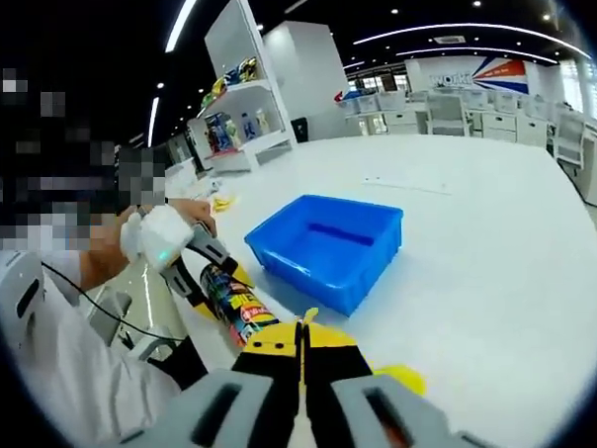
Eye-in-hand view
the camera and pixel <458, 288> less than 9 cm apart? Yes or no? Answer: no
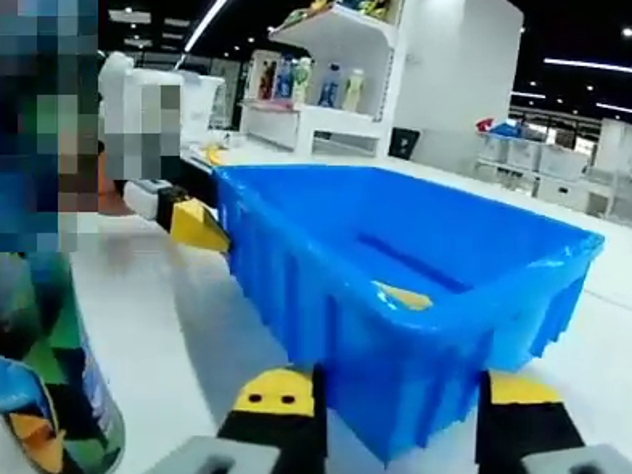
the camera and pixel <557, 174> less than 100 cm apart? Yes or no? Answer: no
